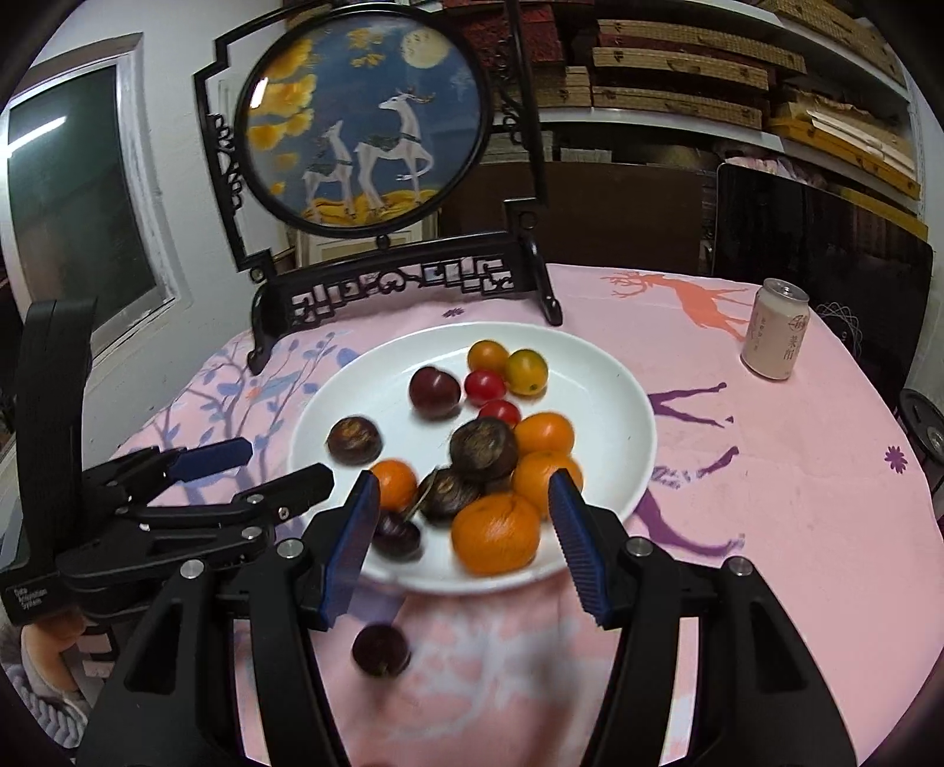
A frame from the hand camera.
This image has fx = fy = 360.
(1) The pale drink can or the tangerine: which one is farther away from the camera?
Solution: The pale drink can.
(2) gripper aperture needed for the plum? Round it.
Solution: Around 4 centimeters.
(3) Camera-to-plum range? Round it.
Solution: Around 27 centimeters.
